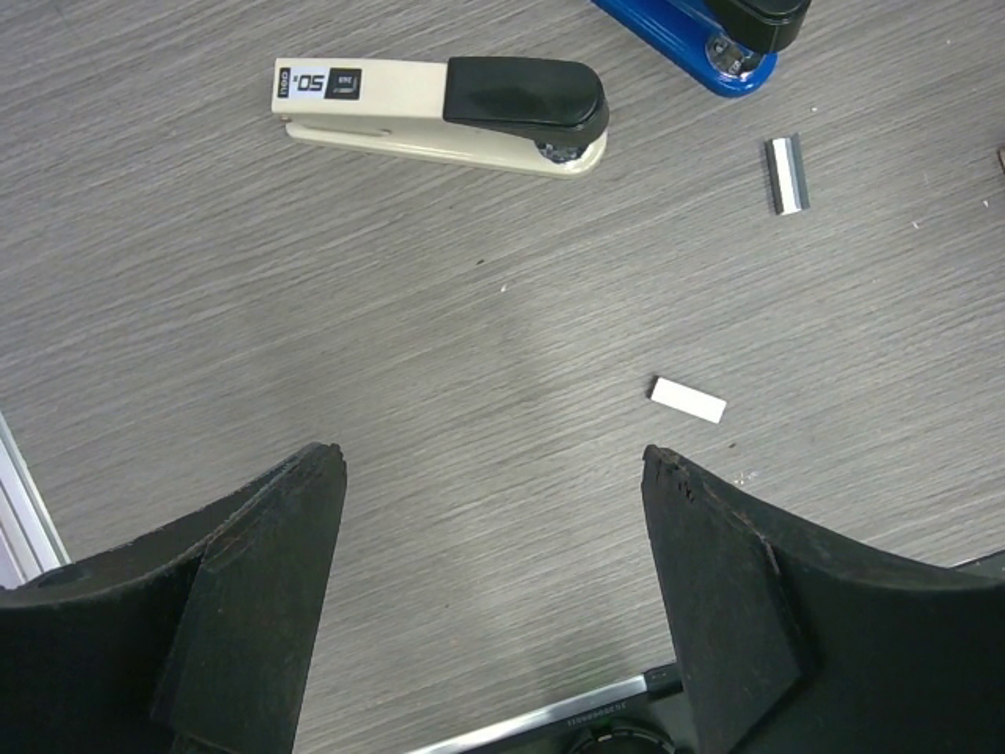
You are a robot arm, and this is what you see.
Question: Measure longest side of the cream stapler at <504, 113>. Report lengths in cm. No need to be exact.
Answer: 14

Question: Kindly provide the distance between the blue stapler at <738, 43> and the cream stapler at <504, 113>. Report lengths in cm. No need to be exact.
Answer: 10

